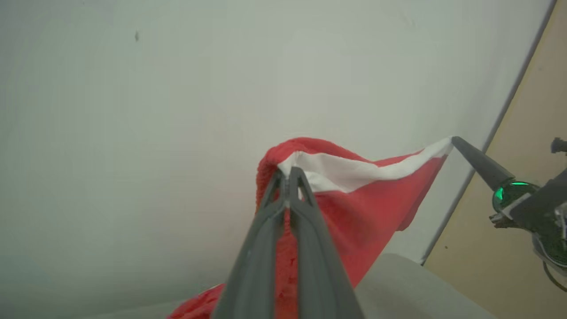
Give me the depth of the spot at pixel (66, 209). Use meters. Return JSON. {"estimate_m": 0.23}
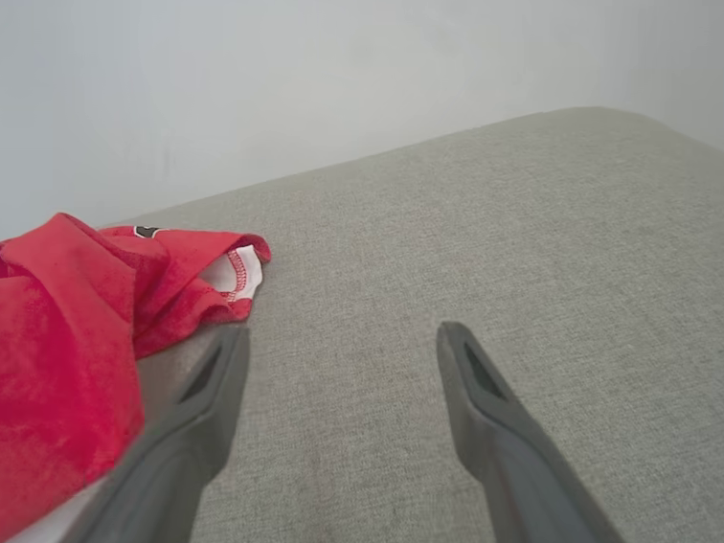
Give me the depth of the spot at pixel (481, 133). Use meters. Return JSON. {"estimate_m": 0.44}
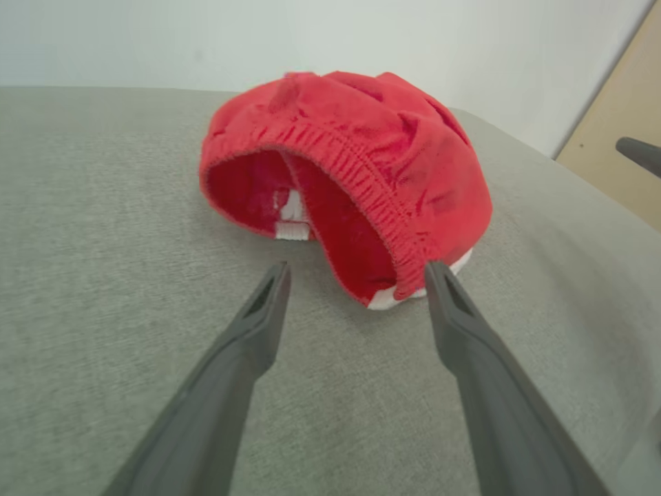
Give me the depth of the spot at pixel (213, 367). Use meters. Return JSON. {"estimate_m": 0.07}
